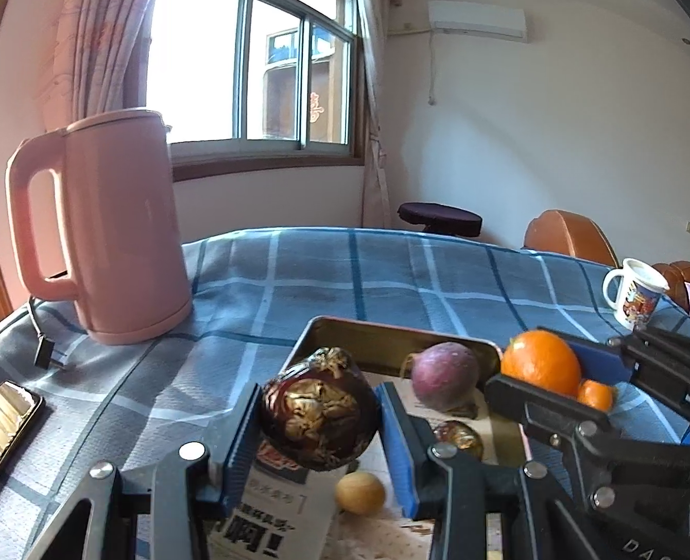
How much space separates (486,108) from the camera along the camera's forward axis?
200.9 cm

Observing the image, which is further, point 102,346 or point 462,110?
point 462,110

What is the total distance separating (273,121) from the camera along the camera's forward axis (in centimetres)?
152.8

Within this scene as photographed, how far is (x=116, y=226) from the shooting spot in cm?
22.9

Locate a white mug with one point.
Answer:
[637, 293]

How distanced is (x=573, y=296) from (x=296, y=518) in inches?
19.49

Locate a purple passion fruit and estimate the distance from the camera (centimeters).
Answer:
(446, 376), 19.1 centimeters

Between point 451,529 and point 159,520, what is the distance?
61 millimetres

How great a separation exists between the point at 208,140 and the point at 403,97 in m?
1.794

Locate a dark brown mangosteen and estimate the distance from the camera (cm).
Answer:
[320, 413], 9.2 cm

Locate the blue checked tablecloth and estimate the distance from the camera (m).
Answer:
[379, 272], 0.384 m

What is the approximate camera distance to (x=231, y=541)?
103 mm

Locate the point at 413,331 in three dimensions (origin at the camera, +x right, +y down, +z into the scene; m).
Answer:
(0.052, 0.038, 0.231)

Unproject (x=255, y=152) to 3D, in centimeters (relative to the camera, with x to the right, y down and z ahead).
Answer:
(-41.7, -62.4, 139.3)

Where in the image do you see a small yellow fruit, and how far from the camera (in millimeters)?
(359,492), 129 millimeters

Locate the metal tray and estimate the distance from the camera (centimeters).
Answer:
(354, 325), 23.9 centimeters

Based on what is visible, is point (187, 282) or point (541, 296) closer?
point (187, 282)

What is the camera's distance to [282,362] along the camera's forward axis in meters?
0.254

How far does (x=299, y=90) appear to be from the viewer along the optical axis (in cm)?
159.5

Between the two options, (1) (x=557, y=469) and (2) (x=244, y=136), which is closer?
(1) (x=557, y=469)

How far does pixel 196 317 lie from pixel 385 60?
2.731 meters

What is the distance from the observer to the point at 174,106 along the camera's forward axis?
0.969m

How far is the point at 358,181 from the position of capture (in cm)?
230.2
